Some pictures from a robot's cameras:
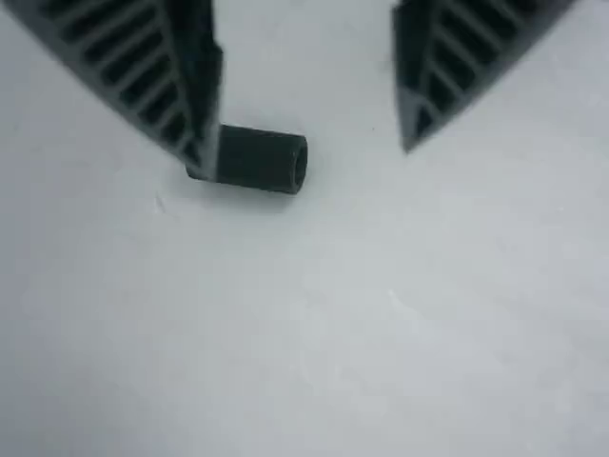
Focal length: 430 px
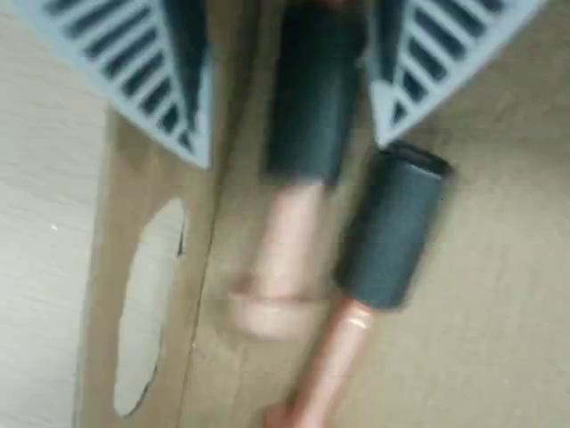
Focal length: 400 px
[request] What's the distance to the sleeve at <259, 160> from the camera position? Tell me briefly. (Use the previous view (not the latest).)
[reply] Looks like 21.3 centimeters.
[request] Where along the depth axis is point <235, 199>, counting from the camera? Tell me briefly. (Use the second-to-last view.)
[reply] Maybe 24.4 centimeters.
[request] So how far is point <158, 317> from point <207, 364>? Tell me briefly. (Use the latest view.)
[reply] 2.6 centimeters or so.
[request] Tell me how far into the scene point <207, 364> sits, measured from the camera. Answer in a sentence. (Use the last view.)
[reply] I'd estimate 14.9 centimeters.
